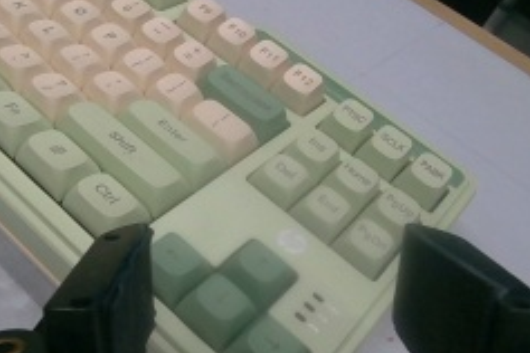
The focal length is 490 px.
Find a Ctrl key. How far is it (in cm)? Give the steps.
Position in the image: (99, 204)
Opposite edges: (87, 227), (124, 191)
Apparent span = sqrt((124 - 87)^2 + (227 - 191)^2) = 52 px
Physical span: about 1.6 cm
Distance from the camera = focal length * physical span / apparent span = 490 * 1.6 / 52 = 15.1 cm
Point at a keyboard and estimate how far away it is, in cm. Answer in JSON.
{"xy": [106, 106], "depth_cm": 17.7}
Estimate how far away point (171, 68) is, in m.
0.199
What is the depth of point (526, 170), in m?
0.287
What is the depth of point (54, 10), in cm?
20.2
